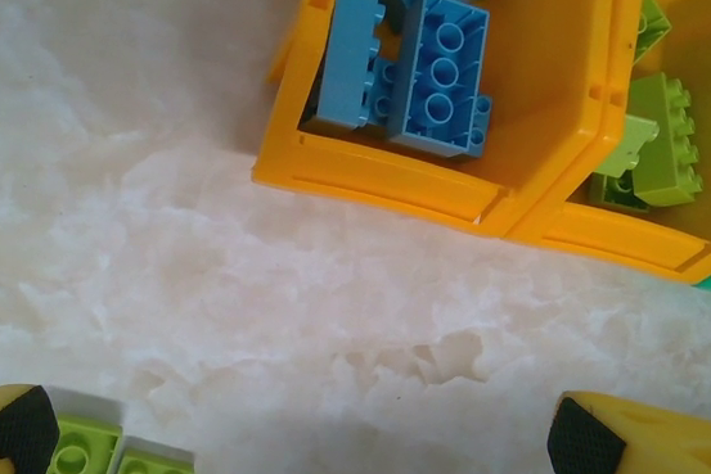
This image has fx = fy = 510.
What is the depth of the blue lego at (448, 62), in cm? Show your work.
Actual size ≈ 6.5 cm
Endpoints: (432, 151), (459, 3)
Size in pixels = √((459 − 432)² + (151 − 3)²) = 150 px
Depth = focal length × actual size / size in pixels = 510 × 6.5 / 150 = 22.1 cm
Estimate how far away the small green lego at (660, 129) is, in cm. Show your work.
Actual size ≈ 6.8 cm
Endpoints: (653, 75), (671, 204)
Size in pixels = √((671 − 653)² + (204 − 75)²) = 130 px
Depth = focal length × actual size / size in pixels = 510 × 6.8 / 130 = 26.7 cm
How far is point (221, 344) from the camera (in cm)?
23.1
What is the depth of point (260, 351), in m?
0.235
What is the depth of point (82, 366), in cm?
21.5
